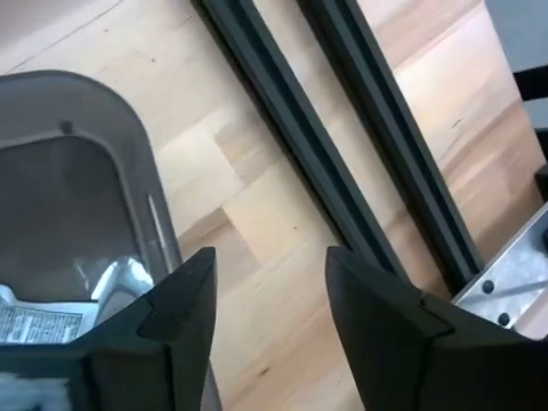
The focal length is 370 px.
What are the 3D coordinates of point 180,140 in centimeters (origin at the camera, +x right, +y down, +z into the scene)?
(-5.0, -3.4, 19.4)

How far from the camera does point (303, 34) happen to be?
0.216 meters

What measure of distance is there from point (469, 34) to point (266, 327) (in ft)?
0.783

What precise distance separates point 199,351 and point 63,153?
13.9 cm

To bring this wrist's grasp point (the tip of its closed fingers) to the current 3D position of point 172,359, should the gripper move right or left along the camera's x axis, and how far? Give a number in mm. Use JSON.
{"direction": "left", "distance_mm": 18}

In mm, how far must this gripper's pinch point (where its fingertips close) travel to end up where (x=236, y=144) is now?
113

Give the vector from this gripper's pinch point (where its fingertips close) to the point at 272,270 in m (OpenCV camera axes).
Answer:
(-0.003, 0.020, 0.113)

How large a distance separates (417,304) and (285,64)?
15.8 cm

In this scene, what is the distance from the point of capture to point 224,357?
21.5 centimetres

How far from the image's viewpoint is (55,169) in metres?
0.172

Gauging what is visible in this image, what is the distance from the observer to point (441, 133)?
26.3cm

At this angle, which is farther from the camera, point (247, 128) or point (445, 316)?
point (247, 128)

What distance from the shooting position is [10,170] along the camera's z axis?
16.4 centimetres

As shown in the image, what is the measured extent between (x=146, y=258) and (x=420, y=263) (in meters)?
0.186

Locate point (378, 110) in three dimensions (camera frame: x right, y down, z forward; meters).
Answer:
(0.062, -0.057, 0.229)

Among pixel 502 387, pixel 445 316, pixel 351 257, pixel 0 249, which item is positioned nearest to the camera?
pixel 502 387

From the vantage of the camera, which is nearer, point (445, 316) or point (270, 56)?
point (445, 316)

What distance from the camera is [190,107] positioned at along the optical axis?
19.5 centimetres

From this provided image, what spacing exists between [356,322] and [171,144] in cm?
14.0

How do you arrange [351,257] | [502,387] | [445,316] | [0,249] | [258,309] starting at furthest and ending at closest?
[258,309] → [0,249] → [351,257] → [445,316] → [502,387]

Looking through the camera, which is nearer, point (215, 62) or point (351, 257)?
point (351, 257)

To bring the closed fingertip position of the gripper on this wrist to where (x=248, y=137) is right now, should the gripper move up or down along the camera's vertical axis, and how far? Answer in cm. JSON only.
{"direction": "up", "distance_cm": 5.7}

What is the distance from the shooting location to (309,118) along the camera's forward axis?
20.8 centimetres

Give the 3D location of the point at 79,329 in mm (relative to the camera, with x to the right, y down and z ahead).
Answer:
(-99, 63, 181)

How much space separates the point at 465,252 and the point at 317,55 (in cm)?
16.9

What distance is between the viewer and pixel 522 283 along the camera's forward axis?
282 millimetres

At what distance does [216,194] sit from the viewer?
0.205 m
